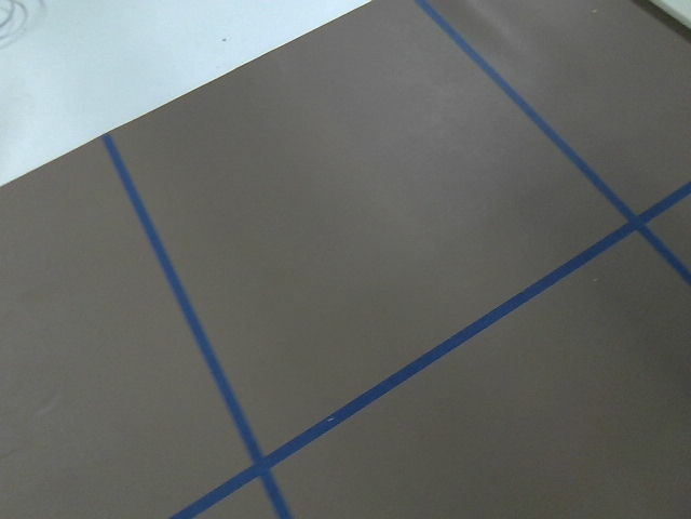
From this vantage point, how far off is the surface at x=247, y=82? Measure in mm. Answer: About 567 millimeters
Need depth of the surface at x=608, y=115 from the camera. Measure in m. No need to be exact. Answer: About 0.53 meters
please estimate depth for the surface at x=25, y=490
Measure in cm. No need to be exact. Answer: About 41 centimeters
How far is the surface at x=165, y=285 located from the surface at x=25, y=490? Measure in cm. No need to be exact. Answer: About 20 centimeters
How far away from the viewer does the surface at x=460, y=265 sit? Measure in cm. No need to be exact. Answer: About 47 centimeters
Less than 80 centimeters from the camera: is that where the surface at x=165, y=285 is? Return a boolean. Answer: True
